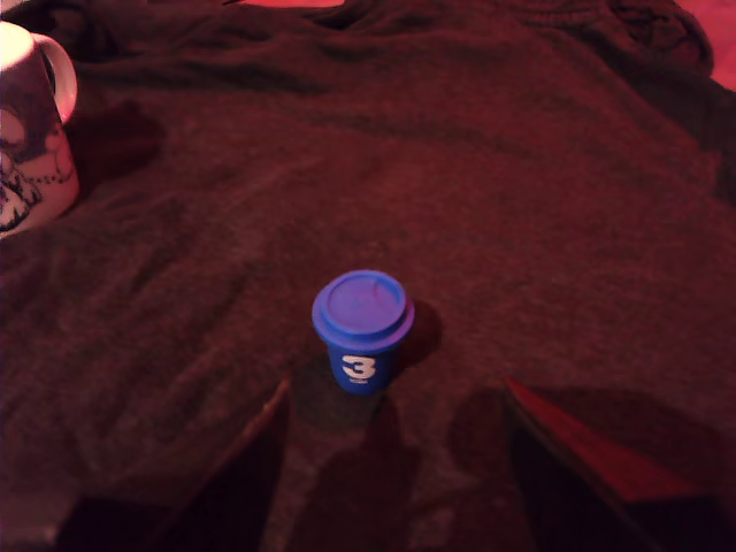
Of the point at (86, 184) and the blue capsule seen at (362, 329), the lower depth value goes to the blue capsule seen at (362, 329).
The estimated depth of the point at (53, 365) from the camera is 20.6 cm.
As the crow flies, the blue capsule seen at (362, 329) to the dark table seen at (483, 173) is 17.6 cm.
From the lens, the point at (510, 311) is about 23.6 cm away.
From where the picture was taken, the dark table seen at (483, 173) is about 31.1 cm away.
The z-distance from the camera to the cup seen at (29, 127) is 24.2 cm.
